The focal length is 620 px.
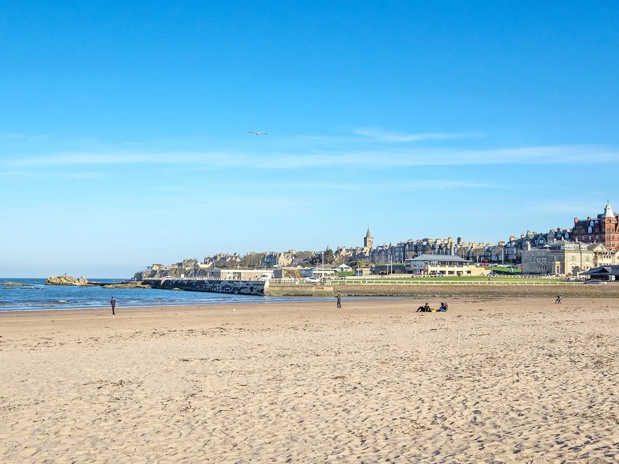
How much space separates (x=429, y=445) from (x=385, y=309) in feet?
120

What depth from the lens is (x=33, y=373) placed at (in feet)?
46.8

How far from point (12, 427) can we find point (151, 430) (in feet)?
7.07

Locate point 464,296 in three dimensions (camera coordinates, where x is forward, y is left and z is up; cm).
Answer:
(6934, -1737, -727)

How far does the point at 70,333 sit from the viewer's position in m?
25.1

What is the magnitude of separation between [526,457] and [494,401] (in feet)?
9.81

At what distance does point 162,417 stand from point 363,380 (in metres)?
4.44

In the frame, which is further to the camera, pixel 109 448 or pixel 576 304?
pixel 576 304

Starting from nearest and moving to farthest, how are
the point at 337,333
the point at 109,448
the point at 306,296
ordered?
the point at 109,448, the point at 337,333, the point at 306,296

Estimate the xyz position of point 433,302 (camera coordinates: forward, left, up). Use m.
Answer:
(55.56, -11.08, -6.37)

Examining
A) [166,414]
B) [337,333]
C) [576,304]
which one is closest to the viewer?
[166,414]

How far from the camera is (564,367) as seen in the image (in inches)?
544

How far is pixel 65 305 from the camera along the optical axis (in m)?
53.4

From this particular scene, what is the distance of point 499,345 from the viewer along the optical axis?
18.3 metres

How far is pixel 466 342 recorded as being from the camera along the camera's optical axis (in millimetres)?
19121

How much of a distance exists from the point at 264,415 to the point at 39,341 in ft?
48.1

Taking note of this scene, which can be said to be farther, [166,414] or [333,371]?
[333,371]

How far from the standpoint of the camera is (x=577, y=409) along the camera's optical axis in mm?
9927

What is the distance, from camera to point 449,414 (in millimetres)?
9776

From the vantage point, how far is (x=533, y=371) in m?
13.4

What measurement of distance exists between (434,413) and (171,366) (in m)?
7.51

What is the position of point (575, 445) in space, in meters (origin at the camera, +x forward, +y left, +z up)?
(7.98, -3.45, -2.77)

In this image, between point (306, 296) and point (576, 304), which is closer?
point (576, 304)
